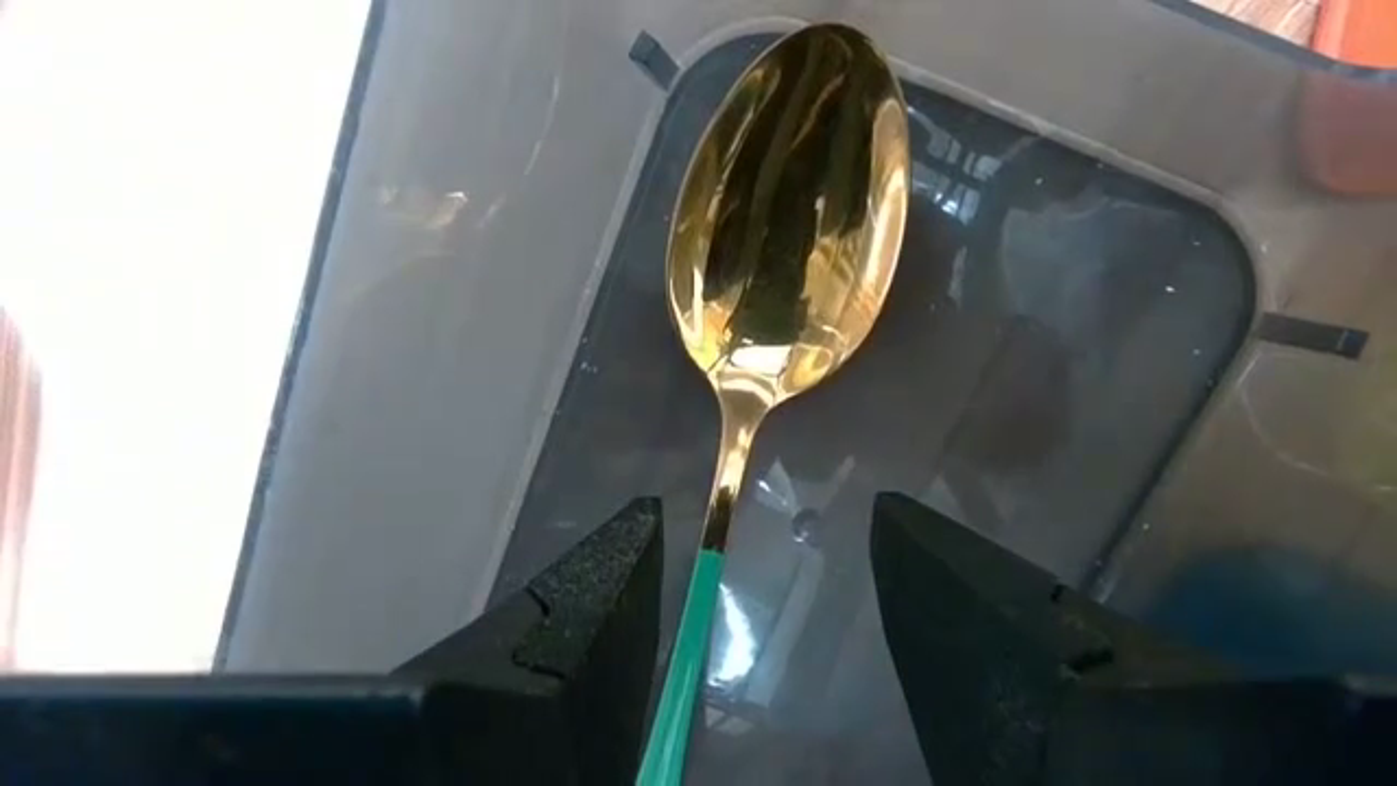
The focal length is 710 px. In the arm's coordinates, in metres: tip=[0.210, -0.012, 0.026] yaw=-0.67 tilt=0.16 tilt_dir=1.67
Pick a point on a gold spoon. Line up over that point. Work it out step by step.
Gold spoon: at (786, 208)
Going straight down, the gripper lands at: (775, 439)
Offset right in the picture ≈ 0.002 m
Offset up in the picture ≈ 0.047 m
Picture right, in the arm's axes = (cos(yaw), sin(yaw)) = (cos(-0.67), sin(-0.67)) = (0.784, -0.621)
Picture up, in the arm's axes = (-sin(yaw), cos(yaw)) = (0.621, 0.784)
Move = offset right × picture right + offset up × picture up = 0.002 × (0.784, -0.621) + 0.047 × (0.621, 0.784) = (0.031, 0.036) m
Goal = tip + move = (0.210, -0.012) + (0.031, 0.036) = (0.241, 0.024) m
Length of the move = √(0.031² + 0.036²) = 0.048 m
Lined up before the move (within 0.02 m)? 0.048 ≥ 0.02, so no
